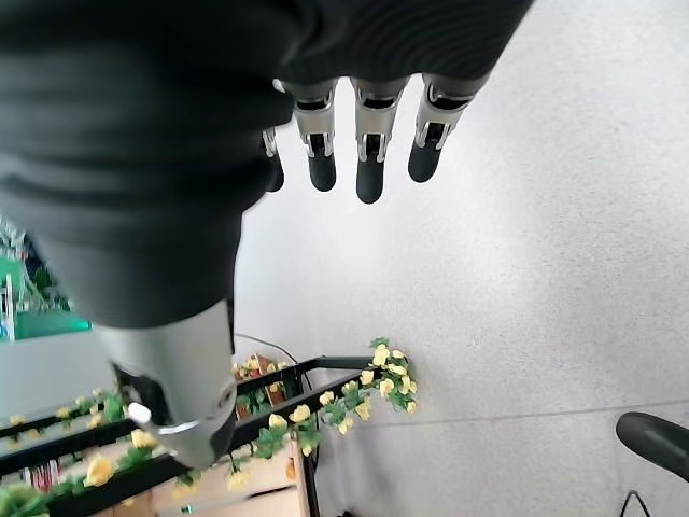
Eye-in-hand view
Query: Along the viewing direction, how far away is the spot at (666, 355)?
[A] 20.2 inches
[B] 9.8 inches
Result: [A]
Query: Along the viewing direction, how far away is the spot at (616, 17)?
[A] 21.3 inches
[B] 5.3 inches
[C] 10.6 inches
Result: [A]
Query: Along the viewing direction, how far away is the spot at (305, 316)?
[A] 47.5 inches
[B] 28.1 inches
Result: [A]
